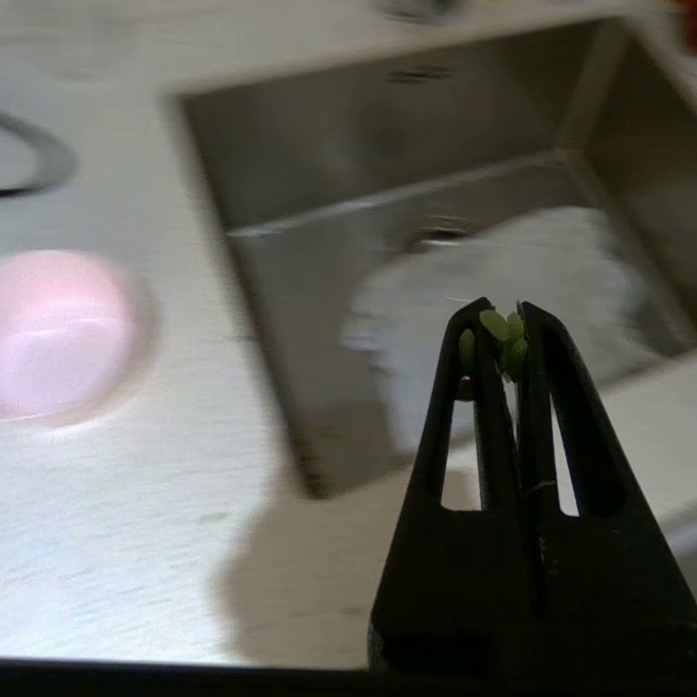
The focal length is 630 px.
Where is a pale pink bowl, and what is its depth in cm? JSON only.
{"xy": [38, 327], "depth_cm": 43.9}
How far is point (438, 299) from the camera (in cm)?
72.7
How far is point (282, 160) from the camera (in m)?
0.692
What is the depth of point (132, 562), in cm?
37.7
